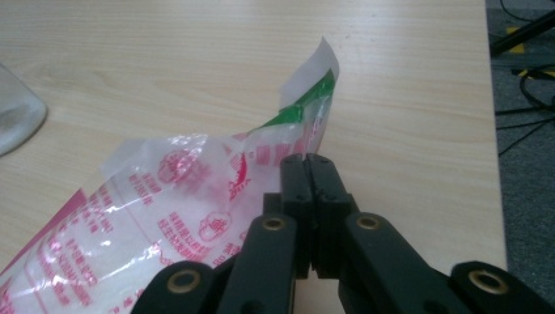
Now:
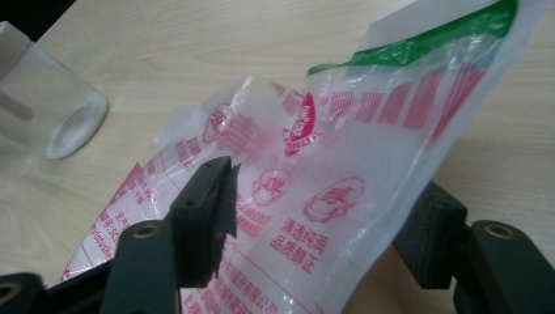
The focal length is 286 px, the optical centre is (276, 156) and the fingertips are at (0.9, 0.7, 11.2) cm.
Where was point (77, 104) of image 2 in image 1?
[8, 103]
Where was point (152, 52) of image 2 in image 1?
[105, 67]
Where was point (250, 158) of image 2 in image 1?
[201, 201]
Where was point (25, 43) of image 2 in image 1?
out of view
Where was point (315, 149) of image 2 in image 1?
[246, 193]
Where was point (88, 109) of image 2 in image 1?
[21, 112]
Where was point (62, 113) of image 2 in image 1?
out of view
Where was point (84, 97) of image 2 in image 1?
[18, 98]
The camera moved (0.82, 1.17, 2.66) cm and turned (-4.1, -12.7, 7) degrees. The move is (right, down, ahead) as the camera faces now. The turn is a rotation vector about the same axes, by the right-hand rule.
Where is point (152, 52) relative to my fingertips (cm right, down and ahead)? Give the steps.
Same point in image 1: (105, 67)
Lens distortion: small
With the camera's turn undone = (105, 67) rotated by (4.1, 12.7, -7) degrees = (170, 71)
Disparity in y = 71 − 52 = 19 px
Pixels from centre = 71 − 156 = -85 px
Depth = (focal length × move down − pixels from centre × move ahead) / disparity = (286 × 1.17 − (-85) × 2.66) / 19 = (334.62 − (-226.1)) / 19 = 560.72 / 19 = 29.5 cm
Right of the camera ≈ -13.0 cm
Down from the camera ≈ -10.8 cm
Offset = (right, down, depth) − fingertips = (-13.0, -10.8, 29.5) − (0.9, 0.7, 11.2) = (-13.9, -11.5, 18.3) cm
Between the fingers? no
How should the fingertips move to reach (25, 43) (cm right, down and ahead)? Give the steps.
Same point in image 1: out of view, so can't triangulate
Depth ≈ 22.3 cm
Right of the camera ≈ -19.8 cm
Down from the camera ≈ -8.9 cm
Offset = (right, down, depth) − fingertips = (-19.8, -8.9, 22.3) − (0.9, 0.7, 11.2) = (-20.7, -9.6, 11.1) cm
Between the fingers? no
